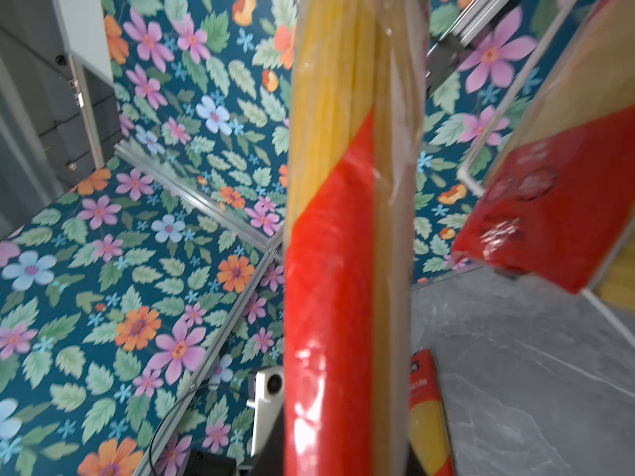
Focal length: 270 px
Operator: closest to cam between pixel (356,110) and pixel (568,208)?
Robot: Pixel (356,110).
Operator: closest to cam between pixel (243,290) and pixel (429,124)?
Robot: Pixel (429,124).
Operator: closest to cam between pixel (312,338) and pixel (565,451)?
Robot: Pixel (312,338).
